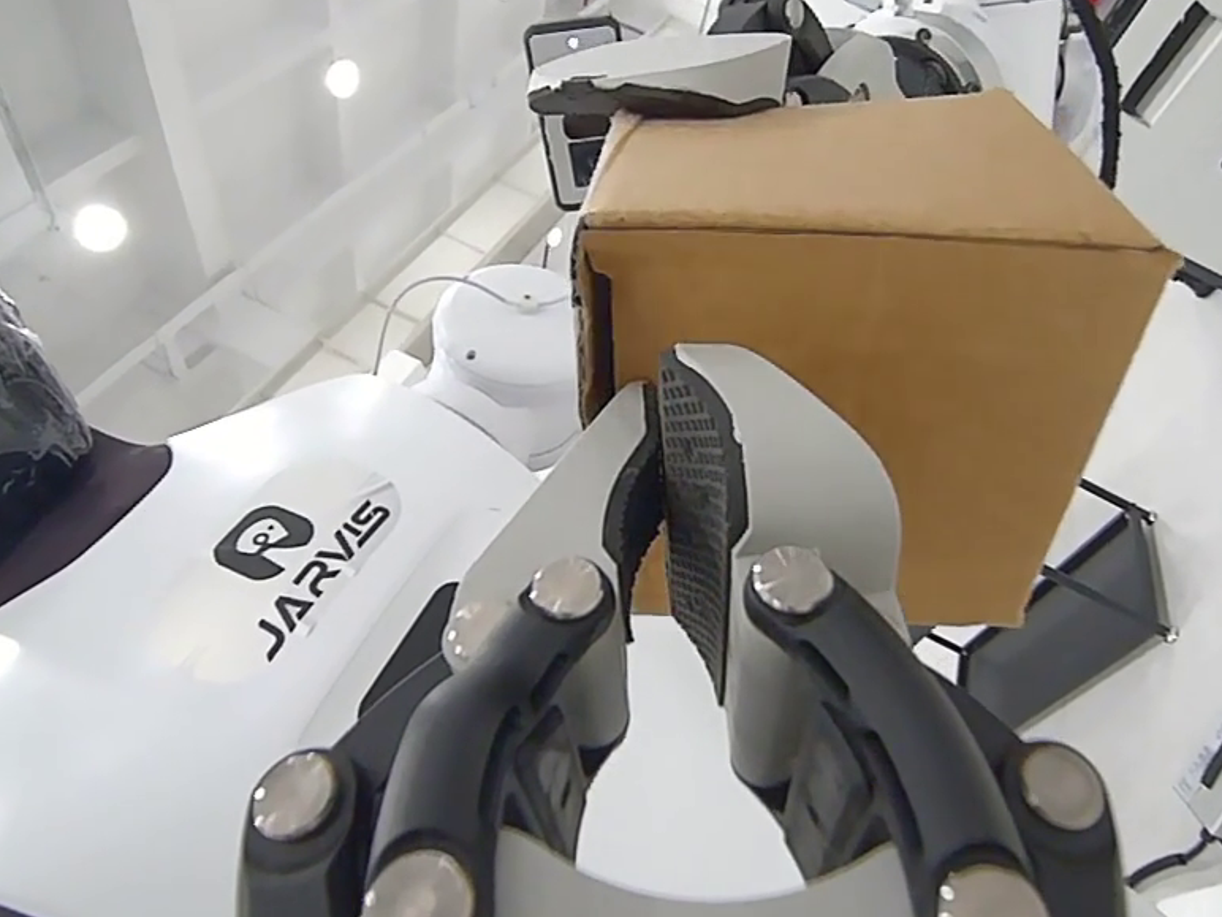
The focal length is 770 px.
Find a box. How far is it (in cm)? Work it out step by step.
Position in the image: (880, 336)
Endpoints: (593, 191), (1104, 421)
Apparent size = sqrt((1104 - 593)^2 + (421 - 191)^2) = 560 px
Real size ≈ 9.2 cm
Depth = focal length * real size / apparent size = 770 * 9.2 / 560 = 12.6 cm
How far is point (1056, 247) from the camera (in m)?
0.110
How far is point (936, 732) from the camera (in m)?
0.070
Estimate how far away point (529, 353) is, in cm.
48.0
